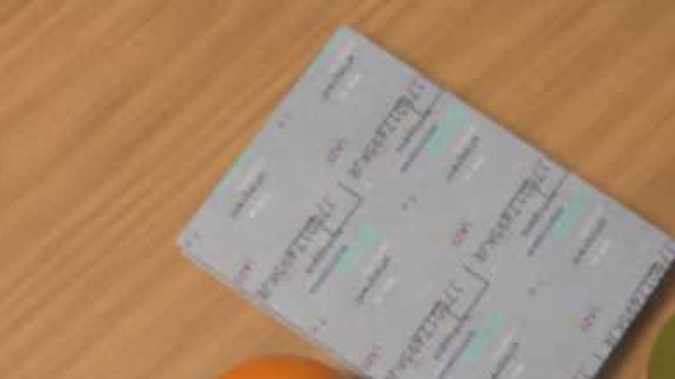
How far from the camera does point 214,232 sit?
2.715 ft

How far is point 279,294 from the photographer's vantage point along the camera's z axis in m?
0.817

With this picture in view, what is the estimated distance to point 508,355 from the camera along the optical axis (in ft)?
2.627

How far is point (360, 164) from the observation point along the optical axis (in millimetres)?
832

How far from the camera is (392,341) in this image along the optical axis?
2.646 feet

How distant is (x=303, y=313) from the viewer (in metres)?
0.813

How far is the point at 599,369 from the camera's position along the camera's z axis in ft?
2.665
